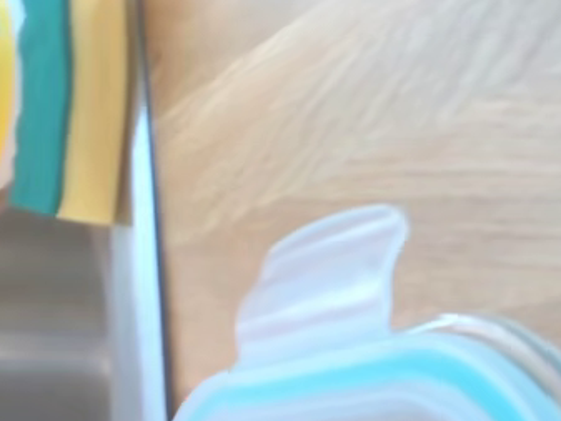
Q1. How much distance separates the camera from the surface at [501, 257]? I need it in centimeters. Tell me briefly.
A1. Roughly 22.9 centimetres from the viewpoint.

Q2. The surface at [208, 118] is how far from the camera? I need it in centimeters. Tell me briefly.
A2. 34.1 centimetres, roughly.

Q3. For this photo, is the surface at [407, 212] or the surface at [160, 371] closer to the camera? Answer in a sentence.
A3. The surface at [407, 212] sits closer.

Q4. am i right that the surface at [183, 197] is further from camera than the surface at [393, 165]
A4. yes

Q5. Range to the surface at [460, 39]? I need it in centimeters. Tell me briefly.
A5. Close to 24.5 centimetres.

